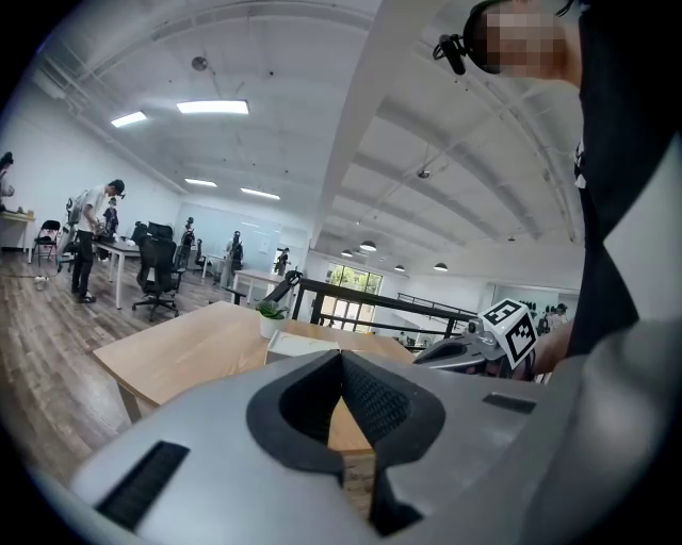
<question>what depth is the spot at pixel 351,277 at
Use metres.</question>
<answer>6.26 m</answer>
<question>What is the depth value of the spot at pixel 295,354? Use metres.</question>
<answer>0.47 m</answer>
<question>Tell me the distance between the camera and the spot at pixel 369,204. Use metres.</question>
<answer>4.78 m</answer>
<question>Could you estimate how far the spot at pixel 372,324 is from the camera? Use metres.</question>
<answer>1.30 m</answer>
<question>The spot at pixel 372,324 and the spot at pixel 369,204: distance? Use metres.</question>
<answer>4.36 m</answer>
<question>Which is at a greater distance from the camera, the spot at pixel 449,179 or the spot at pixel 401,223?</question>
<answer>The spot at pixel 401,223</answer>
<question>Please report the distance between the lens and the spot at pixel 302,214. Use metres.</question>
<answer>5.54 m</answer>
